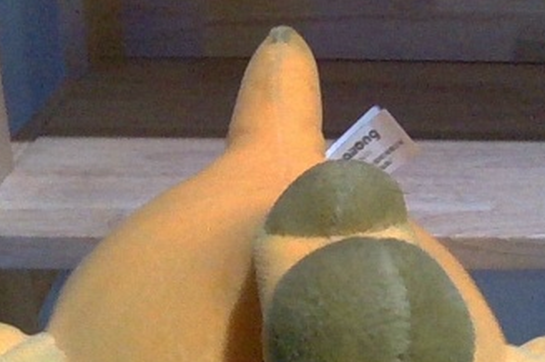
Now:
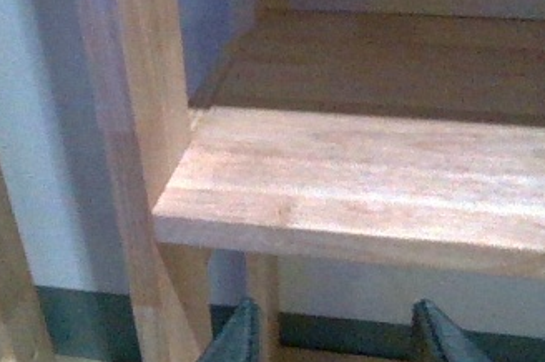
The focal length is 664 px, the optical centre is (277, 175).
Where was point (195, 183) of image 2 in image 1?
[15, 204]
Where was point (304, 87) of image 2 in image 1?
[138, 118]
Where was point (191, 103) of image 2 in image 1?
[16, 135]
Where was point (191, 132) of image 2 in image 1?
[15, 160]
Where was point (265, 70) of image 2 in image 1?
[96, 106]
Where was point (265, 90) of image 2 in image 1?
[96, 122]
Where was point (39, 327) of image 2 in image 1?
out of view
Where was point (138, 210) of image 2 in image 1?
out of view
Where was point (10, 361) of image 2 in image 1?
out of view
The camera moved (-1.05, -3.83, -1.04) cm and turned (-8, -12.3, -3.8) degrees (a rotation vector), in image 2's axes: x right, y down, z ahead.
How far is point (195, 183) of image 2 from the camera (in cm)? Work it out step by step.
Match in image 1: (15, 204)
Lens distortion: small
Without the rotation = (15, 204) rotated by (8, 12.3, 3.8) degrees = (170, 100)
Parallax in y = 100 - 183 = -83 px
Pixels from centre = 100 - 175 = -75 px
Depth = (focal length × move down - pixels from centre × move ahead) / parallax = (664 × (-3.83) - (-75) × (-1.04)) / (-83) = (-2543.12 - 78) / (-83) = -2621.12 / (-83) = 31.6 cm
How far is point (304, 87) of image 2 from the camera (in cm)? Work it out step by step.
Match in image 1: (138, 118)
Lens distortion: small
Without the rotation = (138, 118) rotated by (8, 12.3, 3.8) degrees = (288, 20)
Parallax in y = 20 - 87 = -67 px
Pixels from centre = 20 - 175 = -155 px
Depth = (focal length × move down - pixels from centre × move ahead) / parallax = (664 × (-3.83) - (-155) × (-1.04)) / (-67) = (-2543.12 - 161.2) / (-67) = -2704.32 / (-67) = 40.4 cm
